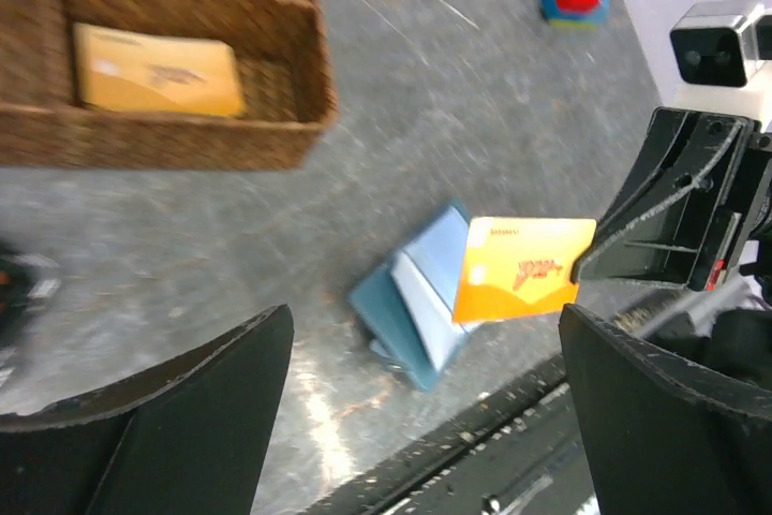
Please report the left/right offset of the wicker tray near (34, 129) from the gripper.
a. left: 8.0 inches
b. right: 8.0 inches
a
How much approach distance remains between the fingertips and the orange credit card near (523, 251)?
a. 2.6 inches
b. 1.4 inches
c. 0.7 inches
a
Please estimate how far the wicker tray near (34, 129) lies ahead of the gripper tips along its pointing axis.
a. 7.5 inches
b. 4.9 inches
b
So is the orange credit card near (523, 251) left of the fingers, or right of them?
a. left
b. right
b
